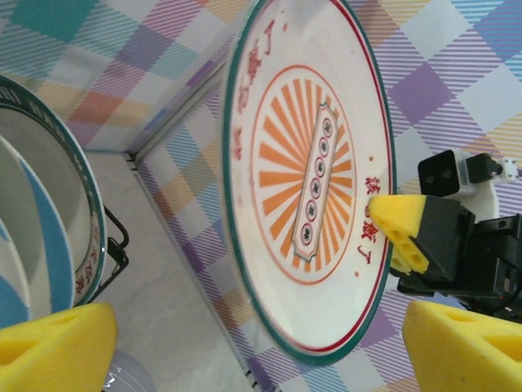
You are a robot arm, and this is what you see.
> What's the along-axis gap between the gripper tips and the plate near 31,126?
0.157 m
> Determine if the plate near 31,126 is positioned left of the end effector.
yes
